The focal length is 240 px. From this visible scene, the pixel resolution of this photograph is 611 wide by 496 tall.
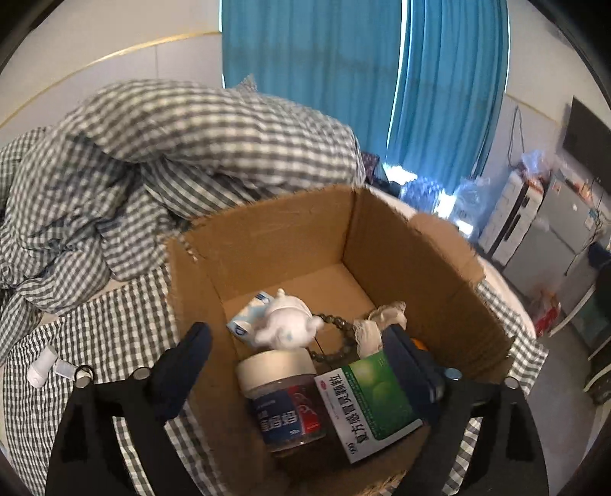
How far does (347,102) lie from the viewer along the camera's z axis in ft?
4.909

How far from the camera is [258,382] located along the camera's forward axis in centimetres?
20.0

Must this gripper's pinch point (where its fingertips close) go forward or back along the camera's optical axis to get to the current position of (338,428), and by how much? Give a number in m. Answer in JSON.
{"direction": "forward", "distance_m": 0.031}

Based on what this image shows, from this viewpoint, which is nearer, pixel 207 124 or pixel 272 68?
pixel 207 124

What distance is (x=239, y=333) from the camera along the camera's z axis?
0.288 m

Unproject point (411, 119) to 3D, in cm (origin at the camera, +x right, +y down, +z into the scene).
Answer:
(104.5, -129.4, 168.0)

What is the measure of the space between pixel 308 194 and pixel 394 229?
11.3cm

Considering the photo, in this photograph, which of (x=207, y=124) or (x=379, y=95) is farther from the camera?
(x=379, y=95)

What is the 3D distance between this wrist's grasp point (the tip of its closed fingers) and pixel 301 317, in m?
0.121

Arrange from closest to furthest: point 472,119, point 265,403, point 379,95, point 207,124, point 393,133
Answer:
point 265,403 → point 207,124 → point 472,119 → point 379,95 → point 393,133

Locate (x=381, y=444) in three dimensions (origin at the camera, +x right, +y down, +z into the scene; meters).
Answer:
(0.073, 0.158, 0.148)

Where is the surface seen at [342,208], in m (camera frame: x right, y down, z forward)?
(0.063, -0.074, 0.320)

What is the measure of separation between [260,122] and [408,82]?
214.3cm

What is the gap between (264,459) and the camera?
0.158m

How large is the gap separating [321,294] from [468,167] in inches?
76.49

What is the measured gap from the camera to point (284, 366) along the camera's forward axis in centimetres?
20.9

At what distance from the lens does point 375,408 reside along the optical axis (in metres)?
0.172

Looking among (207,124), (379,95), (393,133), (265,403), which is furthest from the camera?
(393,133)

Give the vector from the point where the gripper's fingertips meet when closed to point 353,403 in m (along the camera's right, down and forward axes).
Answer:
(0.050, 0.091, 0.046)

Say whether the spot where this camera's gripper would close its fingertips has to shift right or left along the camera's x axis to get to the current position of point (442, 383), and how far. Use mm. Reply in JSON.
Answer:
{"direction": "right", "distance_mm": 52}

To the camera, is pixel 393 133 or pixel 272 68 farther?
pixel 393 133

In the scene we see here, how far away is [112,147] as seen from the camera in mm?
223

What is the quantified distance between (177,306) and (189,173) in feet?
0.662

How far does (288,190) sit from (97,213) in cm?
31.6

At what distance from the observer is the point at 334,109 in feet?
4.905

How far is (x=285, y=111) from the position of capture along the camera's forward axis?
28.8cm

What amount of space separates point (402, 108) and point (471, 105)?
2.241 ft
